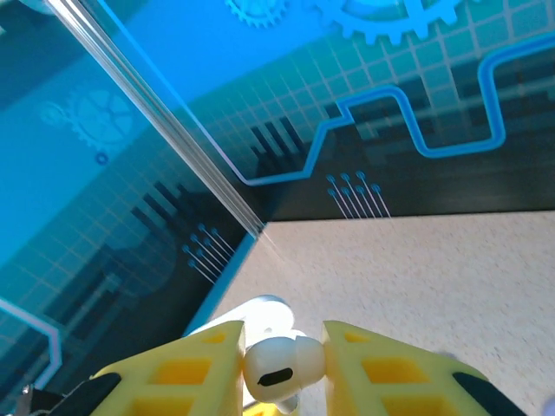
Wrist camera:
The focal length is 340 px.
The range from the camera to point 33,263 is 645 millimetres.
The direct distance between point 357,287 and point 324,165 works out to 262 millimetres.
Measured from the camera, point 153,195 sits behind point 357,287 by 166 millimetres.
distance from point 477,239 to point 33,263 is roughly 823 millimetres
